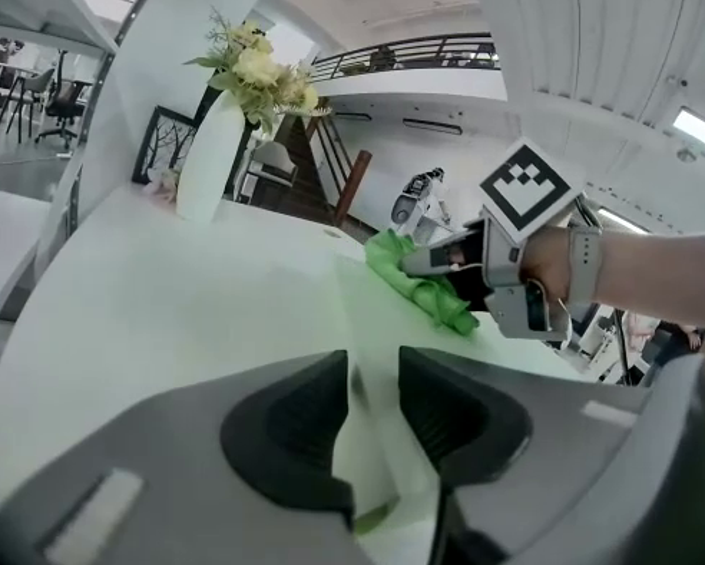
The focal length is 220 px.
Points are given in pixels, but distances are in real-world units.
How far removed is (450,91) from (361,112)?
2.699 metres

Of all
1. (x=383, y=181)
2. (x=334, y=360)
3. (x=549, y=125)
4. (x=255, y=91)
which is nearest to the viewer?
(x=334, y=360)

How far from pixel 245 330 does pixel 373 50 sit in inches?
214.05

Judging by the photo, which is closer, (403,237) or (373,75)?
(403,237)

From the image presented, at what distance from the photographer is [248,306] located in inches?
7.93

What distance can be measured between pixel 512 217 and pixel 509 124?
370.2 centimetres

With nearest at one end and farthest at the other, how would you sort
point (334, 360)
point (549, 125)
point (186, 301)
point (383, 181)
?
point (334, 360), point (186, 301), point (549, 125), point (383, 181)

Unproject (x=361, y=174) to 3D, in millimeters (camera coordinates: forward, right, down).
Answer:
(2997, 121, -1630)

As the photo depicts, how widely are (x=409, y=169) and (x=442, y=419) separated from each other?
4.205m

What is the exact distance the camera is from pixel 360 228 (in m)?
4.186

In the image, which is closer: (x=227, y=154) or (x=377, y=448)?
(x=377, y=448)

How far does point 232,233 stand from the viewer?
0.328 meters

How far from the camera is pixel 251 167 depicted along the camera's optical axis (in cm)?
188.2

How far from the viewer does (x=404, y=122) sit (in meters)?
3.210

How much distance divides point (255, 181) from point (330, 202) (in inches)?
62.67

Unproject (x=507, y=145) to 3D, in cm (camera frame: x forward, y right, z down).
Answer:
(246.8, 245.2, -210.1)

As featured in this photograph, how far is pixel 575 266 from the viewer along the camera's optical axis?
0.118m

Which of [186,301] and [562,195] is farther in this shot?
[186,301]

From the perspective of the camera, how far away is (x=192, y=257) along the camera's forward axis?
0.727ft

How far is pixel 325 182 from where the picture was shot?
143.65 inches

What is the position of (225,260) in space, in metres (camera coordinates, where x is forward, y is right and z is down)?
(0.251, -0.157, -0.024)

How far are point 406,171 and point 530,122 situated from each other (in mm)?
2266

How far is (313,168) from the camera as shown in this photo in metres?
3.487
